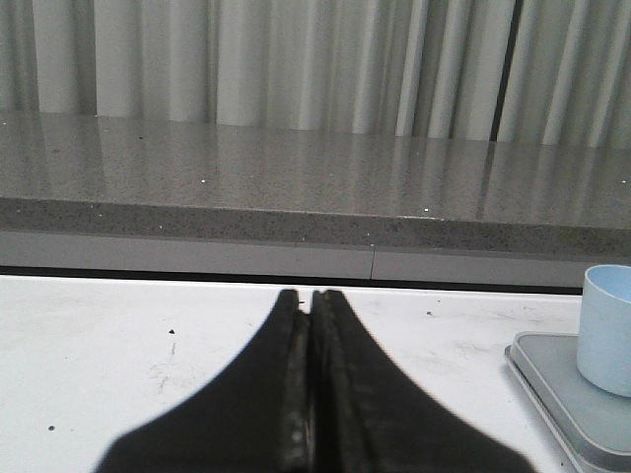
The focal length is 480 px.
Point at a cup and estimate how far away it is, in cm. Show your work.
Location: (603, 352)
Endpoints: (603, 265), (603, 388)
Size in the image = 388 − 265 = 123 px
Actual size ≈ 9.6 cm
Distance = focal length × actual size ÷ size in the image = 480 × 9.6 ÷ 123 = 37.5 cm
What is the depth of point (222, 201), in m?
0.578
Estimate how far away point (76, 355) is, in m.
0.434
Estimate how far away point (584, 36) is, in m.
1.126
